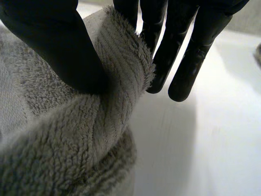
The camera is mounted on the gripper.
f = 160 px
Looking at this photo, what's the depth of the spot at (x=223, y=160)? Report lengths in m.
0.13 metres

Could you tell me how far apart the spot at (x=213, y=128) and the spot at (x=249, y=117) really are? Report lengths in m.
0.05 metres

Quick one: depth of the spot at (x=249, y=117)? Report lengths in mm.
173 millimetres

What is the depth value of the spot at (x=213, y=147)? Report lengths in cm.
14 centimetres

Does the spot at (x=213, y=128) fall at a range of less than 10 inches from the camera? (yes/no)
yes

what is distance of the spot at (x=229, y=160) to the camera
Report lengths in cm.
13 centimetres

